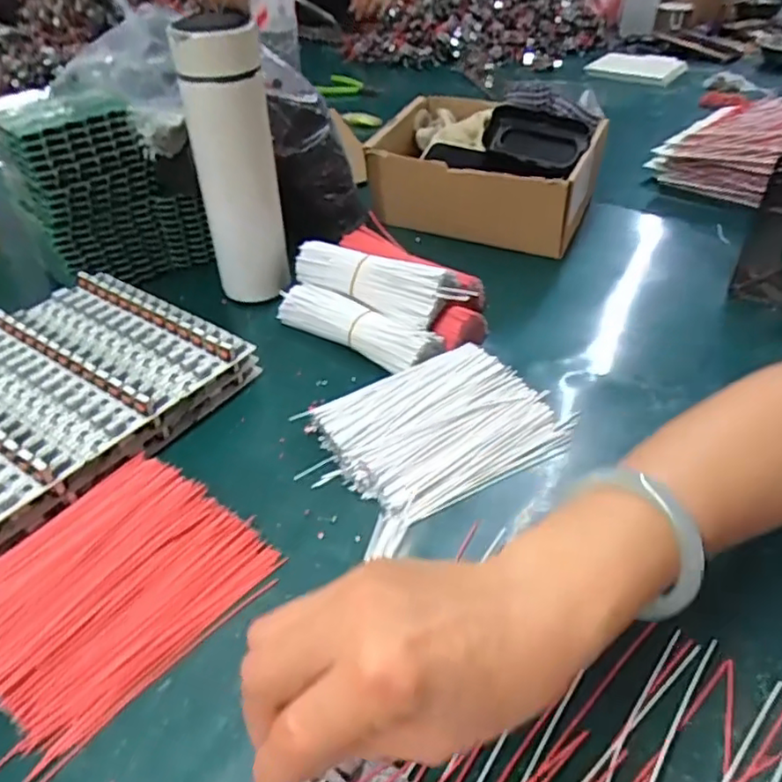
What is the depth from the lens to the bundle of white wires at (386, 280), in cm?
52.5
